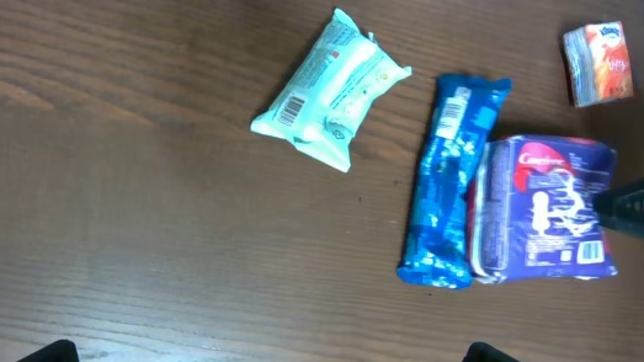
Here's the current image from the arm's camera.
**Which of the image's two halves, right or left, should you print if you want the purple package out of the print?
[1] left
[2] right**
[1]

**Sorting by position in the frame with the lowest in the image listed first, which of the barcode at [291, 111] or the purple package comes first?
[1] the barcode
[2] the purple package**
[2]

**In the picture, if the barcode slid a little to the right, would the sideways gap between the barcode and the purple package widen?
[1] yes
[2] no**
[2]

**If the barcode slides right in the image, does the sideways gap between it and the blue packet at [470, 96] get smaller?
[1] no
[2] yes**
[2]

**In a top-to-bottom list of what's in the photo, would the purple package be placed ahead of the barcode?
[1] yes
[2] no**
[2]

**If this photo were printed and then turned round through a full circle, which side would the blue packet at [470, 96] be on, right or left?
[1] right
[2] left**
[1]

